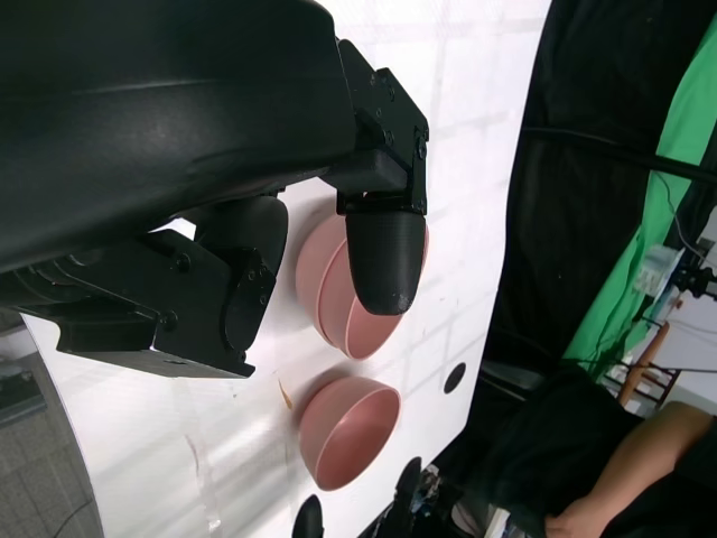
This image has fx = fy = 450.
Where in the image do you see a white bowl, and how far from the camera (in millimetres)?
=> No white bowl in view, so I can't say.
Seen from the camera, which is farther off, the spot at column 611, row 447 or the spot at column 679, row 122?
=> The spot at column 611, row 447 lies farther out.
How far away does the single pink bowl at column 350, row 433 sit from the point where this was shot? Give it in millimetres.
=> Maybe 498 mm.
